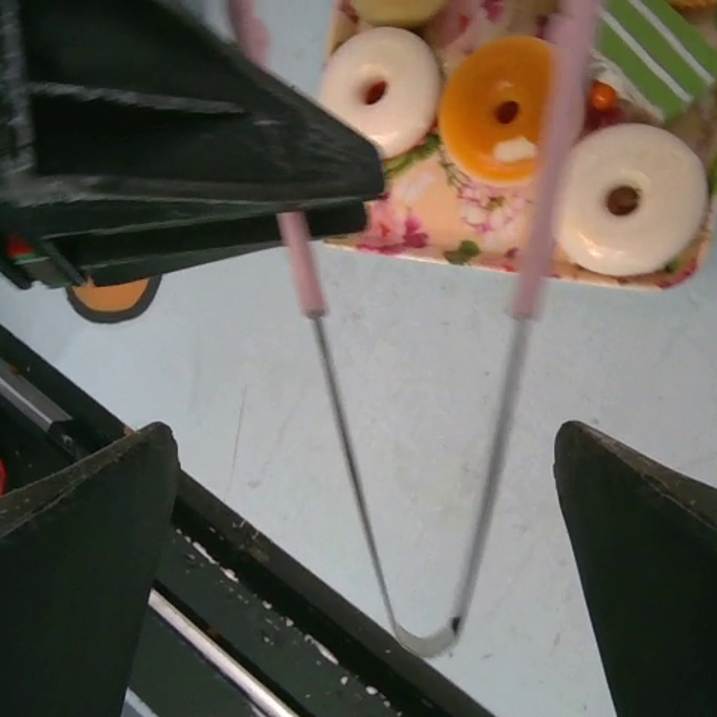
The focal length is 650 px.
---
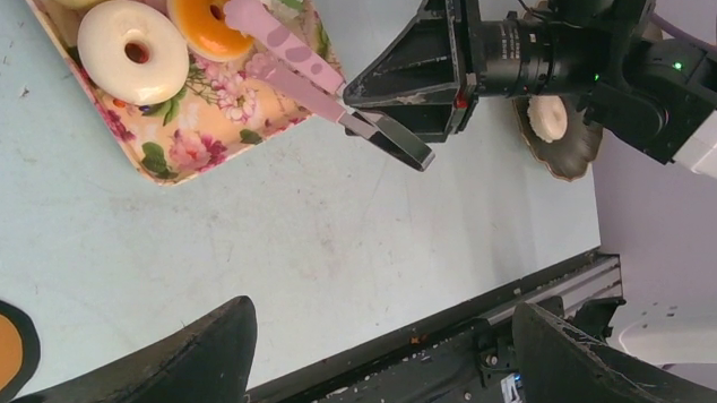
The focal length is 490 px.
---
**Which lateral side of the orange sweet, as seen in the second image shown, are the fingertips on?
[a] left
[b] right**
b

